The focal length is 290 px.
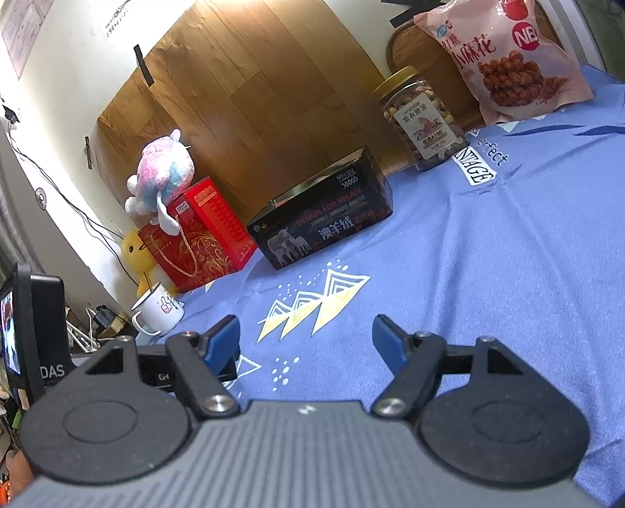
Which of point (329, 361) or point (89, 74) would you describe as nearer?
point (329, 361)

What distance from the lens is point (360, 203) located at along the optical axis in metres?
0.368

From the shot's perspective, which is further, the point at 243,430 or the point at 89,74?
the point at 89,74

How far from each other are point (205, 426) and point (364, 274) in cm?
25.3

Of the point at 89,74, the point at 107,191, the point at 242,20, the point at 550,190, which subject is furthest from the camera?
the point at 107,191

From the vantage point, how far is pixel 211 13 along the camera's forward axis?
1.362 ft

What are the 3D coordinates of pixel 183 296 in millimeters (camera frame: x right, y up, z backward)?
(-282, -108, -638)

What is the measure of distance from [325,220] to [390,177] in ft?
0.634

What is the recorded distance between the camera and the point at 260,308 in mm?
370

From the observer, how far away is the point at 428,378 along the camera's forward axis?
0.064 meters

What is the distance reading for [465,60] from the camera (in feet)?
1.083

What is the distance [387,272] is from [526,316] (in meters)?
0.143

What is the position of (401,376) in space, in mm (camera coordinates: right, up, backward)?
(24, -32, -65)

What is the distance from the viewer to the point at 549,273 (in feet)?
0.457

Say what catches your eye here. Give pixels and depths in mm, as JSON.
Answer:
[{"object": "pink snack bag", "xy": [504, 59], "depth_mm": 267}]

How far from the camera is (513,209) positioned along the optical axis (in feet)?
0.668

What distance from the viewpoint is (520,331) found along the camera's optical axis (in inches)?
5.12

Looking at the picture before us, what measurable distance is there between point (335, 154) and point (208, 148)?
0.280m
